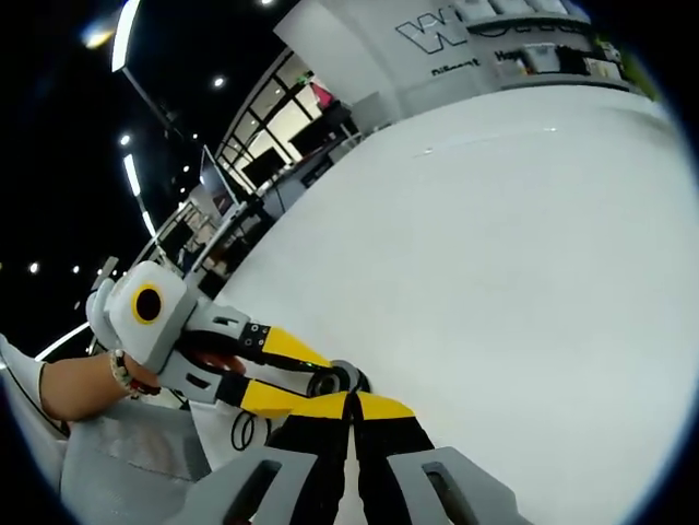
[request] In this photo, does the wheel at [330, 378] lie less than 20 cm from the point the shot was taken from?
[reply] Yes
[request] What is the depth value of the surface at [544, 221] in centimetres? No need to be exact. Tell me briefly.
[reply] Maybe 13 cm.
[request] Camera-wise, the surface at [211, 422] or the surface at [544, 336], which is closer? Answer in a sentence.
[reply] The surface at [544, 336] is closest.
[request] Relative to the camera, is the surface at [392, 181] nearer than the surface at [398, 407]?
[reply] No
[request] Could you estimate how far the surface at [366, 220] is from the camera in centimetres? No need to be exact. Answer in a sentence.
[reply] It's about 31 cm away.
[request] Need depth of the surface at [450, 413] from the camera. Answer in centimetres. No need to be exact. Answer in a sentence.
[reply] The surface at [450, 413] sits about 10 cm away.
